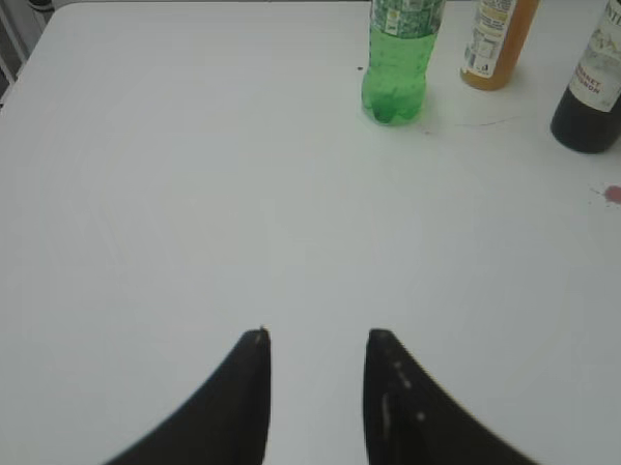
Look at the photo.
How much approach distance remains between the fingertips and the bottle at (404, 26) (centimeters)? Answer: 31.2 cm
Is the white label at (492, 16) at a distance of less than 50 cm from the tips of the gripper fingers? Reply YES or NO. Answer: YES
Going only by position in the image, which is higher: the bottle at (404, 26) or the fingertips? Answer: the bottle at (404, 26)
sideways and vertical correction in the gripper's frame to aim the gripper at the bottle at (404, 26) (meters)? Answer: 0.068 m to the right / 0.084 m up
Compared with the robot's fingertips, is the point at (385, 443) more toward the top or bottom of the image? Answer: bottom
